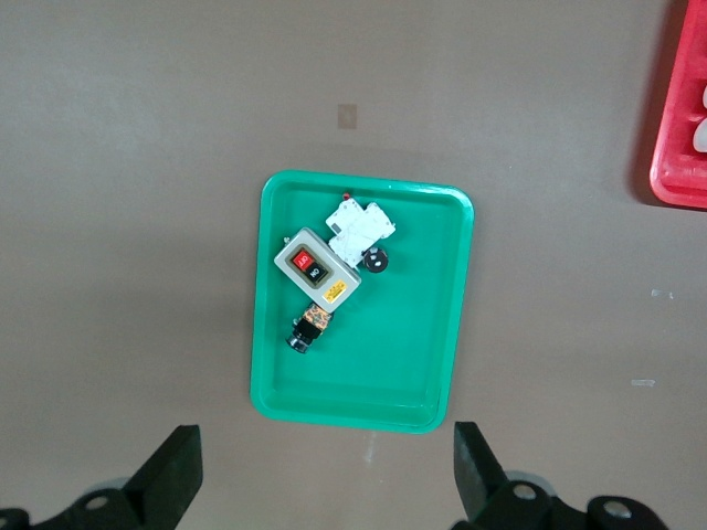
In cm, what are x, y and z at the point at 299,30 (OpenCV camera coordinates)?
(-6.9, -29.2, 51.8)

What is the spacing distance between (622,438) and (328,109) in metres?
0.61

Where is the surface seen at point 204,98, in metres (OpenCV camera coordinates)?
(-0.191, -0.215, 0.535)

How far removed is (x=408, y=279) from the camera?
1.861 feet

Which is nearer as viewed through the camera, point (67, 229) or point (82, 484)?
point (67, 229)

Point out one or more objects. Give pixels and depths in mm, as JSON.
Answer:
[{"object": "green tray", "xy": [267, 375], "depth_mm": 581}]

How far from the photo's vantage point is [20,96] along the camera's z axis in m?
0.54

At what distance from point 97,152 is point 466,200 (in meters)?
0.48

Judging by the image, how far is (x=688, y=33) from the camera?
496mm

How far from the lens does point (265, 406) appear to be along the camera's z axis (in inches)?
22.63

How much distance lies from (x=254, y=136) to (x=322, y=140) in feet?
0.28

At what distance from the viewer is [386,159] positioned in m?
0.54

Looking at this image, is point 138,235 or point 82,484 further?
point 82,484

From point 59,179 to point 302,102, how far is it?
0.34 m

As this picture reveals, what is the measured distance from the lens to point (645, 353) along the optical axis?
0.58m

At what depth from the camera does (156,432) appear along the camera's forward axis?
621 millimetres

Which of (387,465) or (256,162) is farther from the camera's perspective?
(387,465)

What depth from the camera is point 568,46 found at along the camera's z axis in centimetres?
51.3
